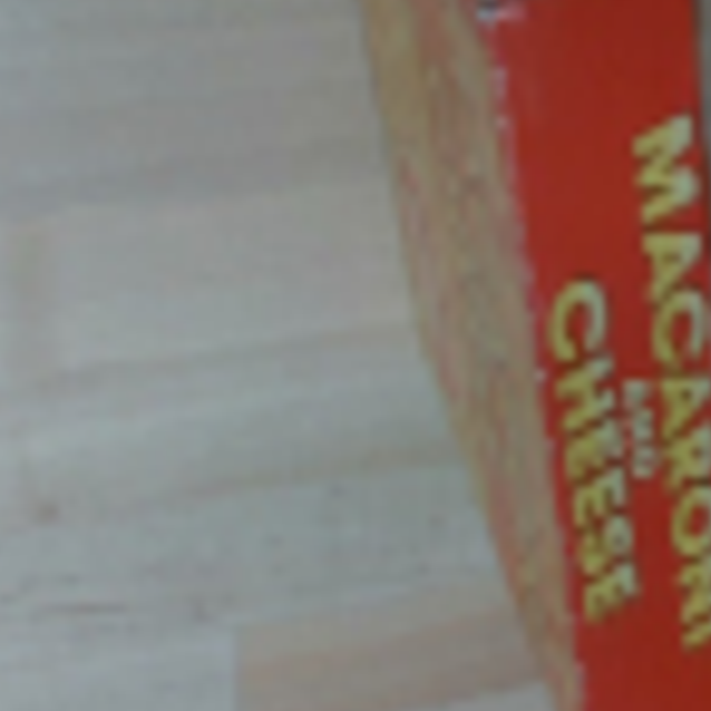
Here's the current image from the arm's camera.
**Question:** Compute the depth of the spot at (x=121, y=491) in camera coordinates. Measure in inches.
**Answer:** 14.7

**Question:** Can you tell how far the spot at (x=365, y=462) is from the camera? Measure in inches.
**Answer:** 15.2

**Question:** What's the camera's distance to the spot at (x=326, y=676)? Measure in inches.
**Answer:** 16.0

